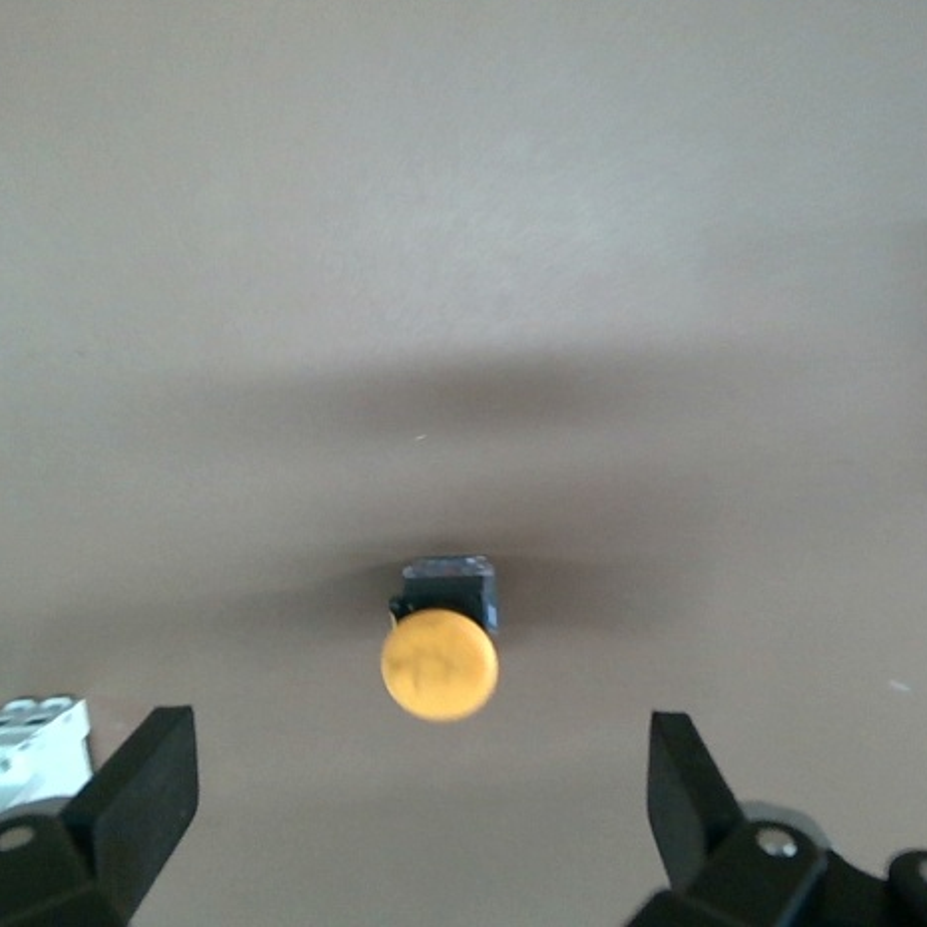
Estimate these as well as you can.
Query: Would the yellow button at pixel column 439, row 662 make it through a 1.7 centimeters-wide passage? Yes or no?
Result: no
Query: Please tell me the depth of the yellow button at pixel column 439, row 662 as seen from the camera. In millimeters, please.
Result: 259 millimeters
